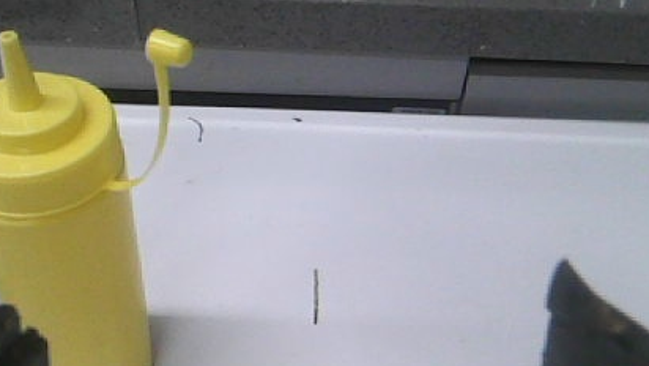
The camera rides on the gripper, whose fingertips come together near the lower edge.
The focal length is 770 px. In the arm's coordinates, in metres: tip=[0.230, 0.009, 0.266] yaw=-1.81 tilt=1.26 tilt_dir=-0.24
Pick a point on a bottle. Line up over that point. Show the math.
Bottle: pixel (60, 240)
Spot straight below the gripper: below the picture
Error right in the picture ≈ -0.085 m
Error up in the picture ≈ 0.133 m
Picture right, in the arm's axes = (cos(yaw), sin(yaw)) = (cos(-1.81), sin(-1.81)) = (-0.237, -0.972)
Picture up, in the arm's axes = (-sin(yaw), cos(yaw)) = (0.972, -0.237)
Move = error right × picture right + error up × picture up = -0.085 × (-0.237, -0.972) + 0.133 × (0.972, -0.237) = (0.149, 0.051) m
New position = tip + move = (0.230, 0.009) + (0.149, 0.051) = (0.379, 0.060) m
Length of the move = √(0.149² + 0.051²) = 0.157 m
Lined up to begin with (within 0.02 m)? 0.157 ≥ 0.02, so no
